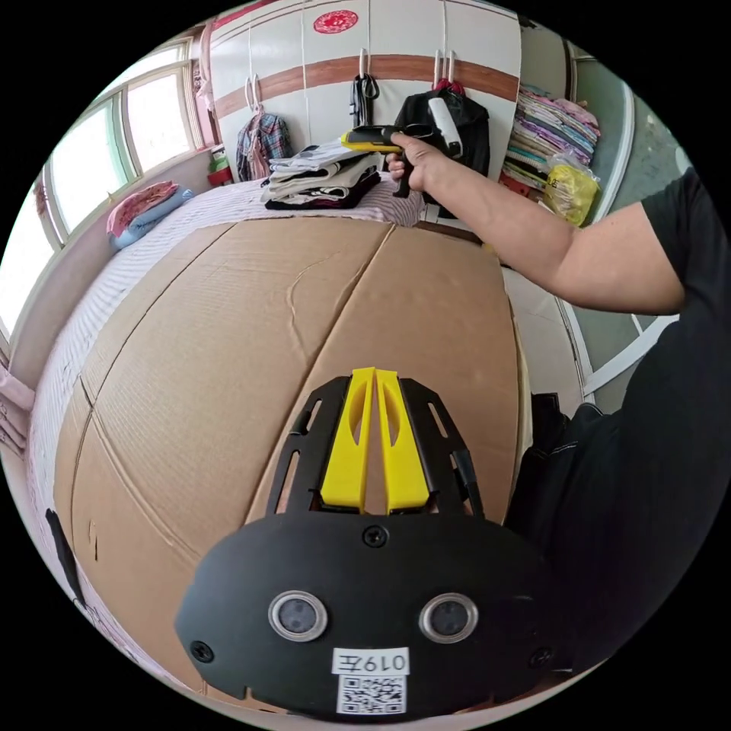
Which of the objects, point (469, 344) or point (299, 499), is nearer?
point (299, 499)

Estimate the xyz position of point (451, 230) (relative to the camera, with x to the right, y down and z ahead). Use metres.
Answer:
(0.662, -1.126, 1.431)

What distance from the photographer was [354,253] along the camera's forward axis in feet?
1.238

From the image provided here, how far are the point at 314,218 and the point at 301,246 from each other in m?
0.149

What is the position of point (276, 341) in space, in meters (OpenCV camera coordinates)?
(-0.131, -0.041, 0.282)

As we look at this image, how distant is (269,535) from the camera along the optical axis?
1.73 inches

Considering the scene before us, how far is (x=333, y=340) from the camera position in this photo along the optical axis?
0.919 feet

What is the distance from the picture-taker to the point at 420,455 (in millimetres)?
76

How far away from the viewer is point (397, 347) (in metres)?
0.274

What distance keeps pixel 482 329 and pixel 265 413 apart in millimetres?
316

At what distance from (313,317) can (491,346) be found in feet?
0.854

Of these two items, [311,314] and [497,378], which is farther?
[311,314]

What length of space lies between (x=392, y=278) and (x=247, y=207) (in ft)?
2.605

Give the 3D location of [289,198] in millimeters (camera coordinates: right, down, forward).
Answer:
(-262, -565, 539)

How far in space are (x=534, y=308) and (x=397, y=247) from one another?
134.9 cm

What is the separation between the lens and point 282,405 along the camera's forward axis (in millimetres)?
238

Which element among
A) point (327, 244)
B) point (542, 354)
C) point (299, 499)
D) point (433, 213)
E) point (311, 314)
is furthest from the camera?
point (433, 213)

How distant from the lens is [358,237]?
40.6cm

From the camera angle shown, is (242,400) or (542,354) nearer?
(242,400)

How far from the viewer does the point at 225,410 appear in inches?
9.19

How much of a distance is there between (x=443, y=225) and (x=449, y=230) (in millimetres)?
73

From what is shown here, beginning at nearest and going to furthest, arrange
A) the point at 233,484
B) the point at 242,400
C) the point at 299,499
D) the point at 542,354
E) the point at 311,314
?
1. the point at 299,499
2. the point at 233,484
3. the point at 242,400
4. the point at 311,314
5. the point at 542,354

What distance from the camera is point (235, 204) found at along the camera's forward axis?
0.687m
